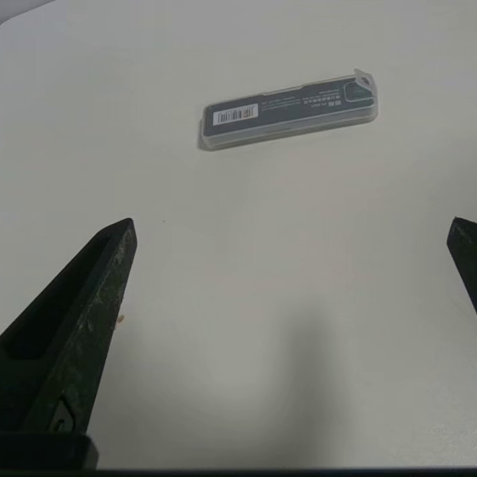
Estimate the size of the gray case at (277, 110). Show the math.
Physical size ≈ 12.8 cm
Endpoints: (199, 125), (377, 92)
Size in pixels = √((377 - 199)² + (125 - 92)²) = 181 px
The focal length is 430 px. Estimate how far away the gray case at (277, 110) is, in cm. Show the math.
Depth = focal length × physical size / size in pixels = 430 × 12.8 / 181 = 30.4 cm
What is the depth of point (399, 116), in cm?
29.3
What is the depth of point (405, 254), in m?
0.25
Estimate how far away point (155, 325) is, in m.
0.27
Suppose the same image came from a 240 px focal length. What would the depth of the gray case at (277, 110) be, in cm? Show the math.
Depth = focal length × physical size / size in pixels = 240 × 12.8 / 181 = 17.0 cm
